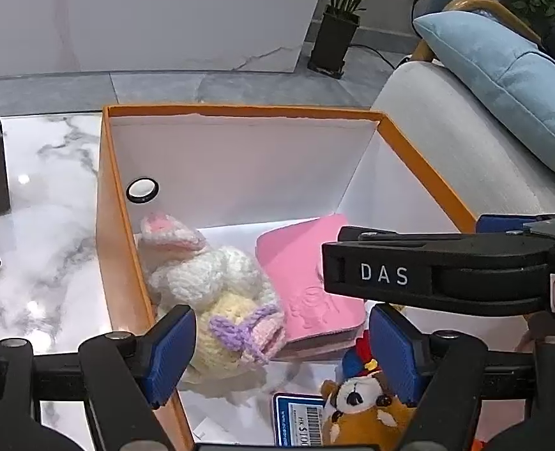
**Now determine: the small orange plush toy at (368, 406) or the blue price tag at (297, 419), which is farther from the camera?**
The blue price tag.

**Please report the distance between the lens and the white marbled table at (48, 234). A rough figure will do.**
33 centimetres.

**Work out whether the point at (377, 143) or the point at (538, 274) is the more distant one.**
The point at (377, 143).

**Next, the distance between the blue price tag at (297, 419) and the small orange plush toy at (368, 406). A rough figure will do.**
6 centimetres.

